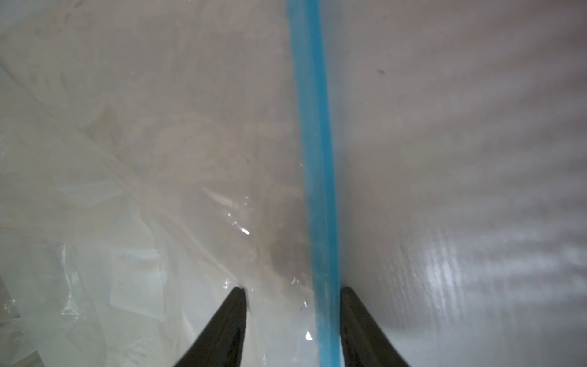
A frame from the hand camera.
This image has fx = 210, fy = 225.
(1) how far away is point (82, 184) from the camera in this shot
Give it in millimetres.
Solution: approximately 153 mm
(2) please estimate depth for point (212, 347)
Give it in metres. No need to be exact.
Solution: approximately 0.06 m
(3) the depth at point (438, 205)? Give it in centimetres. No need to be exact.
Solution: approximately 7 cm
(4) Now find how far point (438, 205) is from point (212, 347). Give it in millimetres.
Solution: approximately 89 mm
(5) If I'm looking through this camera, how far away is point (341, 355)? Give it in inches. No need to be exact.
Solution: approximately 4 in
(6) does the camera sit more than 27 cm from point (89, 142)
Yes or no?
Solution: no
